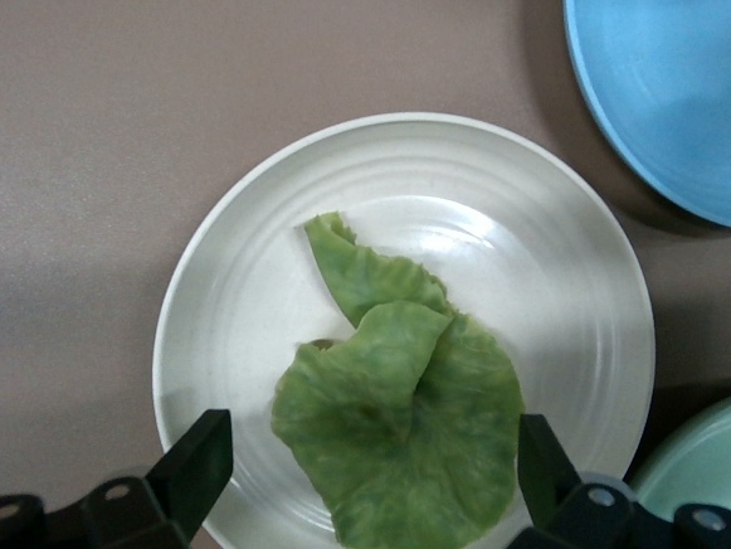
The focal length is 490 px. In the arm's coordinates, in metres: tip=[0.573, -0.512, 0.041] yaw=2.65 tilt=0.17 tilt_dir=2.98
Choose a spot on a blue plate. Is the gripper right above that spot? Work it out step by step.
Blue plate: at (686, 33)
Going straight down, the gripper lands at: (369, 408)
Offset right in the picture ≈ 0.148 m
Offset up in the picture ≈ 0.156 m
Picture right, in the arm's axes = (cos(yaw), sin(yaw)) = (cos(2.65), sin(2.65)) = (-0.882, 0.472)
Picture up, in the arm's axes = (-sin(yaw), cos(yaw)) = (-0.472, -0.882)
Move = offset right · picture right + offset up · picture up = 0.148 · (-0.882, 0.472) + 0.156 · (-0.472, -0.882) = (-0.204, -0.068) m
New position = tip + move = (0.573, -0.512) + (-0.204, -0.068) = (0.369, -0.580) m
Length of the move = √((-0.204)² + (-0.068)²) = 0.215 m
Lined up (within 0.02 m)? 0.215 ≥ 0.02, so no
